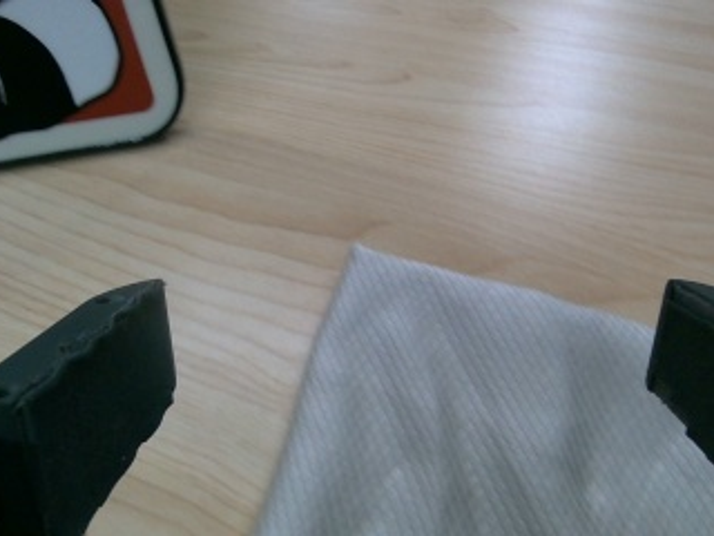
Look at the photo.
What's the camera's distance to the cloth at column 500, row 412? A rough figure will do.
0.15 meters

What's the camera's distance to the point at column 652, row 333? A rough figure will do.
0.15 meters

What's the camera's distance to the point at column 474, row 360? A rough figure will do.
0.16 meters

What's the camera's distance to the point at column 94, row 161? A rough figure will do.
0.22 meters

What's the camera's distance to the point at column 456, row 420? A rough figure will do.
0.15 meters

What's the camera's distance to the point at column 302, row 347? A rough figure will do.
0.17 meters

